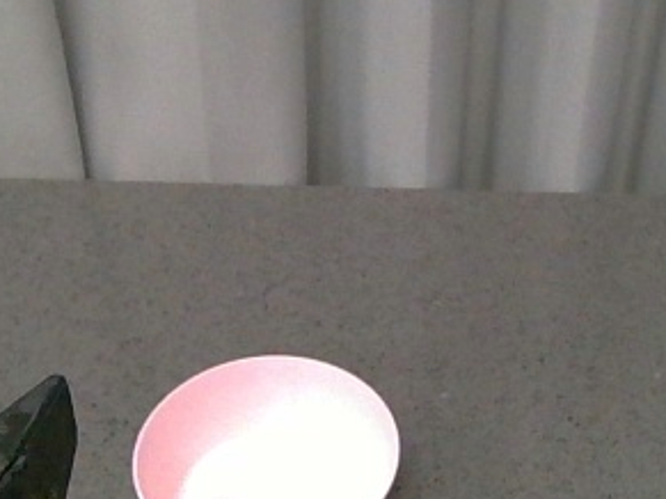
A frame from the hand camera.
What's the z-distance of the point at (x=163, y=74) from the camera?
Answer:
67.1 cm, roughly.
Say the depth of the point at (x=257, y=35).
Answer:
The point at (x=257, y=35) sits about 64.9 cm away.
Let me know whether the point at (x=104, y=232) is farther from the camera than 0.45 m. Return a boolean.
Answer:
true
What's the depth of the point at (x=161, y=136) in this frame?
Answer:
About 70.4 cm.
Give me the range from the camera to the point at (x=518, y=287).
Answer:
Its depth is about 60.4 cm.
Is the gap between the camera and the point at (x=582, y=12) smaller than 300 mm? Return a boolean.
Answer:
false
